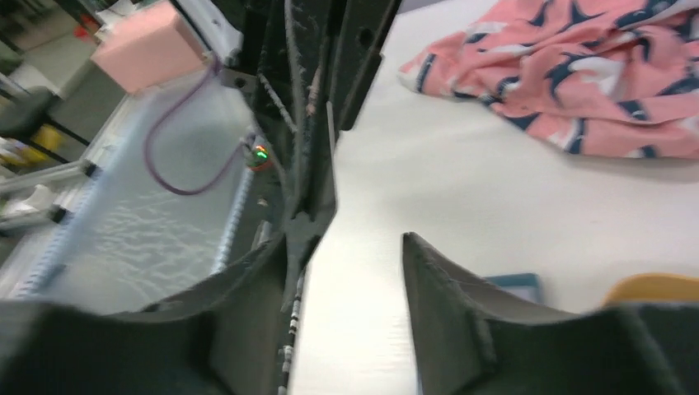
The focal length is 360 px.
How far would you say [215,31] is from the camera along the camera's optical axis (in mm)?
398

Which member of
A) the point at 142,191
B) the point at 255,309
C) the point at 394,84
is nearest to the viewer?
the point at 255,309

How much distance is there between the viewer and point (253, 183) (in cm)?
50.5

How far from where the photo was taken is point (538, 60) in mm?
360

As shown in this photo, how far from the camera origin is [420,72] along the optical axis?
48.5 centimetres

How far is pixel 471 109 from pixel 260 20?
0.334 meters

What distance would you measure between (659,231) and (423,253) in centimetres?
29.2

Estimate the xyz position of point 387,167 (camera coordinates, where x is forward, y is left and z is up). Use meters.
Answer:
(0.439, -0.049, 0.039)

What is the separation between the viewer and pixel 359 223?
40.4 centimetres

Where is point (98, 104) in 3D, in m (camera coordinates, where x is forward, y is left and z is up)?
(3.271, 2.308, 0.879)

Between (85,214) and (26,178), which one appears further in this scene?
(26,178)

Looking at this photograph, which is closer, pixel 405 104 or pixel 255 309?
pixel 255 309

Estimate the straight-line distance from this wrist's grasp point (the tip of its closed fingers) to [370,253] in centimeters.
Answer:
23.2

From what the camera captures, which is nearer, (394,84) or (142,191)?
(394,84)

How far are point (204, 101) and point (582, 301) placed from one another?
697mm

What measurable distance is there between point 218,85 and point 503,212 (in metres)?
0.618

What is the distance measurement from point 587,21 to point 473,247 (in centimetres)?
26.9

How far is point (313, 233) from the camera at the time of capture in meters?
0.148

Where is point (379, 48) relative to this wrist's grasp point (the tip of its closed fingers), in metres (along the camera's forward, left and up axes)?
(0.023, -0.017, 0.090)

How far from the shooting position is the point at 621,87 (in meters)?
0.340

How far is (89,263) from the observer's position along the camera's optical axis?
0.526 meters

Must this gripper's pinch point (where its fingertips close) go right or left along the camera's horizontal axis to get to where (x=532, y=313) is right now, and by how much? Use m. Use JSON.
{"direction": "right", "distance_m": 0.037}

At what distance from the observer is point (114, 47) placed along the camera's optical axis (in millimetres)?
792

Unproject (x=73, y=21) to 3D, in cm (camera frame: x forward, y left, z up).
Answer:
(452.8, 351.0, 227.3)

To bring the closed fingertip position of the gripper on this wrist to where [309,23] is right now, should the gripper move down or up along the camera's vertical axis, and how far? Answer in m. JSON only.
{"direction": "up", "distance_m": 0.087}

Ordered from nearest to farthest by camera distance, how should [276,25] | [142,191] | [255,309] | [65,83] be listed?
[255,309] < [276,25] < [142,191] < [65,83]

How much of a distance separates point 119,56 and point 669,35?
95.9cm
